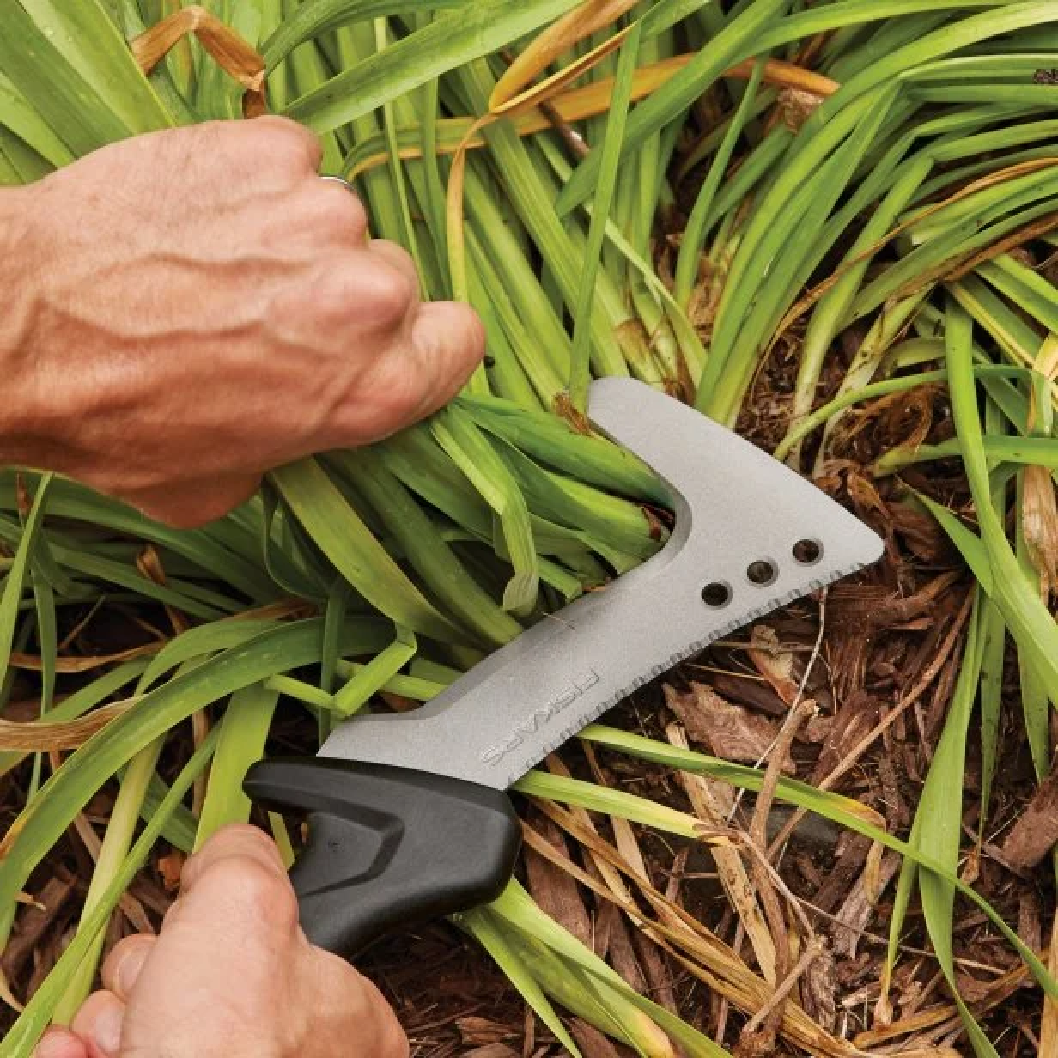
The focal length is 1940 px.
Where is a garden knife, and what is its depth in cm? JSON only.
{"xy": [548, 682], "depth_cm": 51.9}
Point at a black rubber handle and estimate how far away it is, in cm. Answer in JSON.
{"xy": [387, 844], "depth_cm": 50.2}
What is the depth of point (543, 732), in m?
0.517
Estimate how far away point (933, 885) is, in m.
0.525
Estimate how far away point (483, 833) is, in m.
0.505
